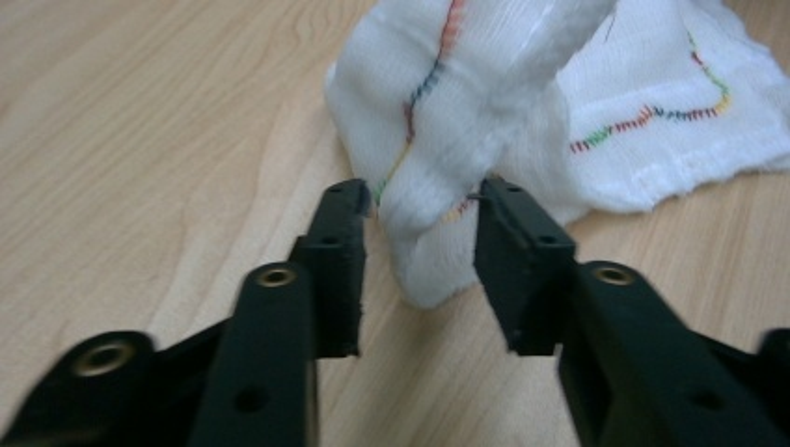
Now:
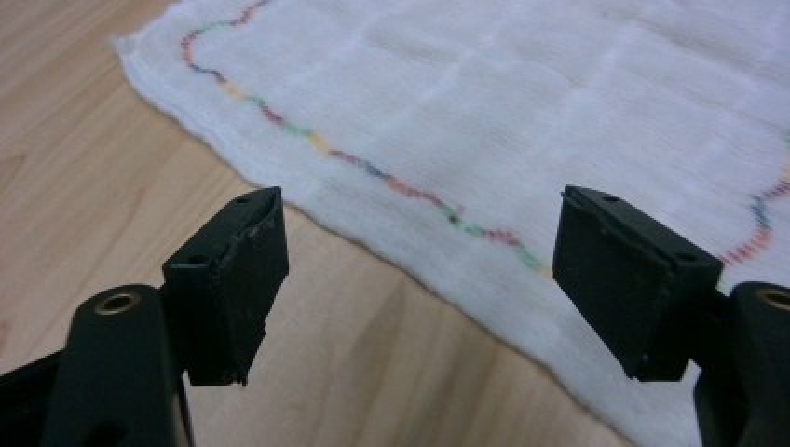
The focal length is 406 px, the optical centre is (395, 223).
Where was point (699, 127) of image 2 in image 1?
hidden
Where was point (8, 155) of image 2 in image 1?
out of view
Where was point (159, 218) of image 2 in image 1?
[23, 127]
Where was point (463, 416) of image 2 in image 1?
hidden
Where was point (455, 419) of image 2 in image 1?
hidden
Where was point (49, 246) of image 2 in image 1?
out of view
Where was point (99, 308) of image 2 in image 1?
on the gripper
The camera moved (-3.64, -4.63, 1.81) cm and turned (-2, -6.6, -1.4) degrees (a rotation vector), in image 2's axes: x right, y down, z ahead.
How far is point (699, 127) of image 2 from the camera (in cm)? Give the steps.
Match in image 1: hidden, so can't triangulate
Depth by eye: about 15.5 cm
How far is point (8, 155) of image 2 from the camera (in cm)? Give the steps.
Match in image 1: out of view, so can't triangulate
Depth by eye: about 17.8 cm
